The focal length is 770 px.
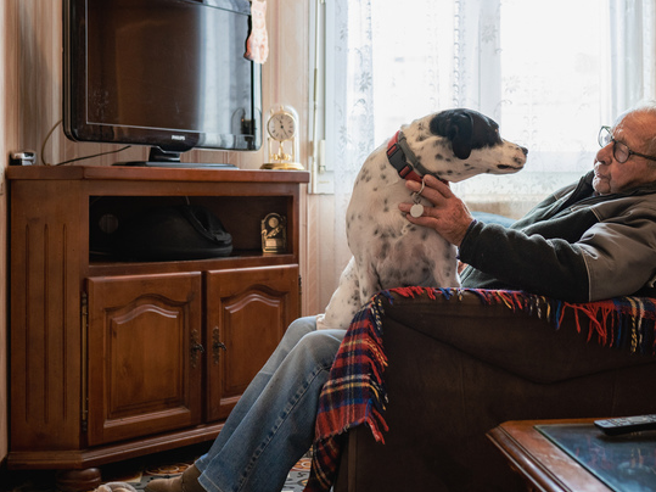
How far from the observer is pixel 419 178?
64.9 inches

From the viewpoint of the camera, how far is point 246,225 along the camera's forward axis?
2.84 metres

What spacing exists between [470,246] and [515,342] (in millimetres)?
209

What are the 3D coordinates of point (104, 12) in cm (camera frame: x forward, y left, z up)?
(243, 68, 71)

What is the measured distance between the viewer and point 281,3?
3097 mm

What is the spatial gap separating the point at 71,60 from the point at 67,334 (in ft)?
2.66

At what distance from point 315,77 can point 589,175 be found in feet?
5.11

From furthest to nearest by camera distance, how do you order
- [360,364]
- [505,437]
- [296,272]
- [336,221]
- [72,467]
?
[336,221], [296,272], [72,467], [360,364], [505,437]

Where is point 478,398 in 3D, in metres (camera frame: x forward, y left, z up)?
(1.48, -0.30, -0.30)

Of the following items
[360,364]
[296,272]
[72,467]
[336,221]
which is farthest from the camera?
[336,221]

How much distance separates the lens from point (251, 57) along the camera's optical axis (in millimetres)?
2771

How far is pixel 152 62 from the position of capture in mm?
2554

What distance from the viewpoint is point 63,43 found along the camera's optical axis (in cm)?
234

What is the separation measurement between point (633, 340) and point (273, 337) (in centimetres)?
136

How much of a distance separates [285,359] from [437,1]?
2025 millimetres

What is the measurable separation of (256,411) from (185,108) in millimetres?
1360

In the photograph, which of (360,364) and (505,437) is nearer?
(505,437)

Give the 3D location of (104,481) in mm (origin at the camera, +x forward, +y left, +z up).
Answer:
(2292, 649, -687)

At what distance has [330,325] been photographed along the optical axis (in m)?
1.80

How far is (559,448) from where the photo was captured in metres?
1.03

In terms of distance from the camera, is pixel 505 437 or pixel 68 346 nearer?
pixel 505 437

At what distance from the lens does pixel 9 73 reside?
2324mm

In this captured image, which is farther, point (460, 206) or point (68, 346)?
point (68, 346)
